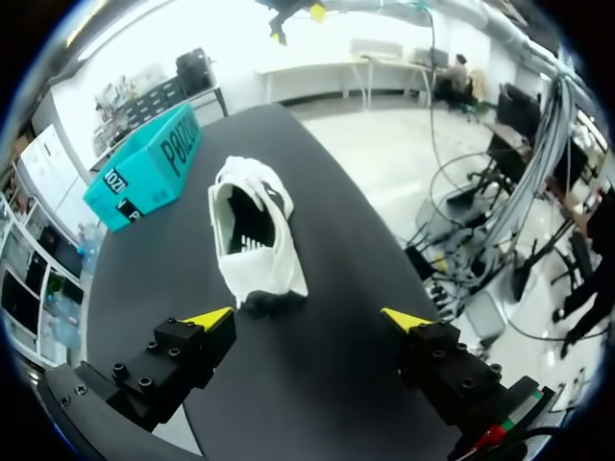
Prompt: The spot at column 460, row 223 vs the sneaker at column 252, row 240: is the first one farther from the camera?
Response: yes

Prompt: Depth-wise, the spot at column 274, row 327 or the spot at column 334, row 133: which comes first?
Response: the spot at column 274, row 327

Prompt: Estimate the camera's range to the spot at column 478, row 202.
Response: about 0.818 meters

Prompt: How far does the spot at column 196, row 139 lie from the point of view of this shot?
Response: about 0.568 meters

